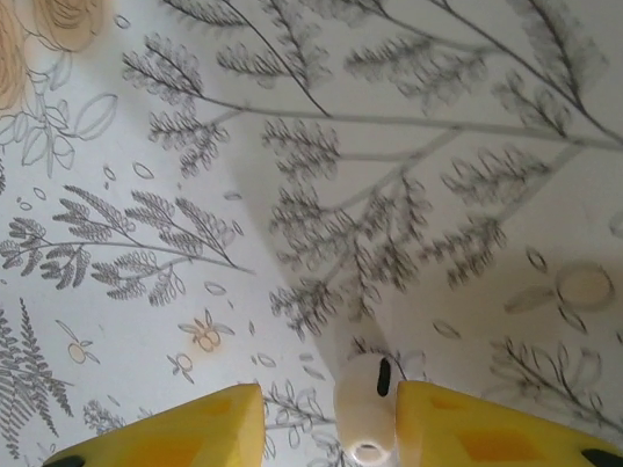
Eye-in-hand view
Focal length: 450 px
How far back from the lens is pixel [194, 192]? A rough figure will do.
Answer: About 12 cm
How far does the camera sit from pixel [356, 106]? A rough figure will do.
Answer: About 9 cm
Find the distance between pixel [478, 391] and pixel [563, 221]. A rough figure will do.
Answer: About 4 cm
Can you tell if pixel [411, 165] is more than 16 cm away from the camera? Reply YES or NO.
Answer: NO
